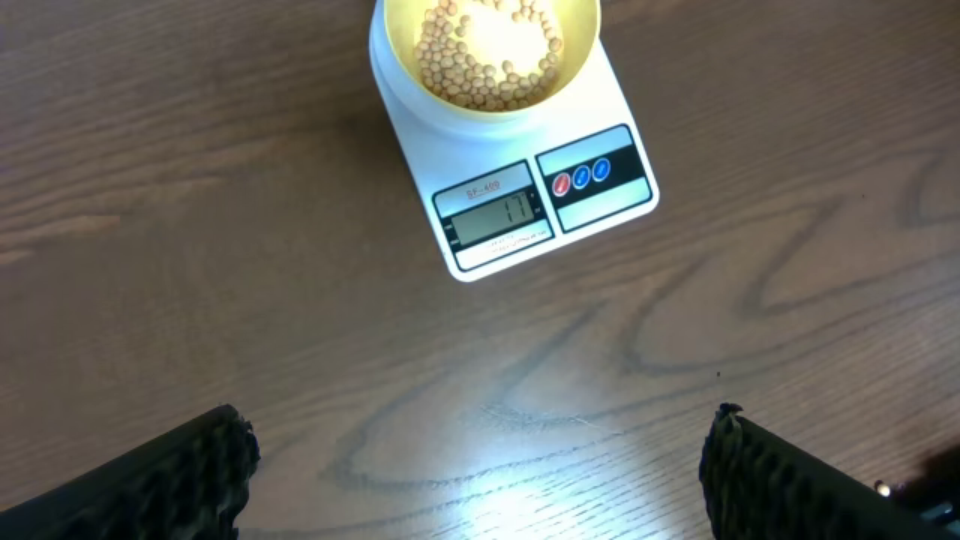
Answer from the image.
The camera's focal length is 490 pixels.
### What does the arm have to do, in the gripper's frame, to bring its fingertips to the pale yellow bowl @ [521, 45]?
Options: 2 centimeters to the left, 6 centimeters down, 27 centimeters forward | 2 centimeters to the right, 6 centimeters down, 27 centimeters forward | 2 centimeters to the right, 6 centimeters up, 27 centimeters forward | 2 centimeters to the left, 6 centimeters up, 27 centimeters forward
2 centimeters to the right, 6 centimeters up, 27 centimeters forward

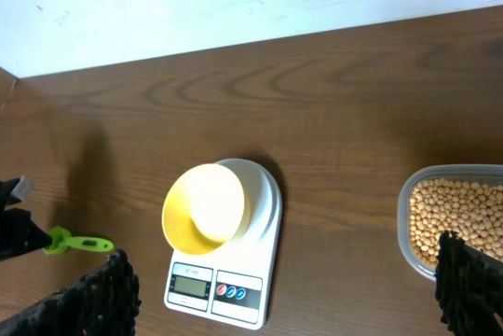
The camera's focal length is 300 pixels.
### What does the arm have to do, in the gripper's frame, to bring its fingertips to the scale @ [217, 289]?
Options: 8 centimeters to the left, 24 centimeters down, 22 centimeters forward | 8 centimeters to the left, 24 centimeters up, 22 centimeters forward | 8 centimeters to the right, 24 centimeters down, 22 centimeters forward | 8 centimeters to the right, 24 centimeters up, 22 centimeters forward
8 centimeters to the left, 24 centimeters down, 22 centimeters forward

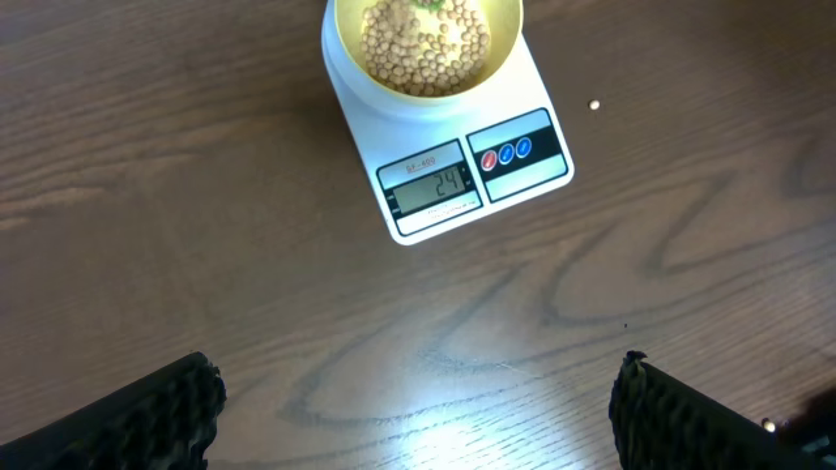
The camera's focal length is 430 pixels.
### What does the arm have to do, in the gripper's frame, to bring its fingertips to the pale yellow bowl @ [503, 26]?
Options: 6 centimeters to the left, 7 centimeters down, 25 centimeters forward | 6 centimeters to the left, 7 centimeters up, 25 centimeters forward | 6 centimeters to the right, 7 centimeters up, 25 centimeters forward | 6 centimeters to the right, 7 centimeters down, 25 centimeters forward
6 centimeters to the right, 7 centimeters up, 25 centimeters forward

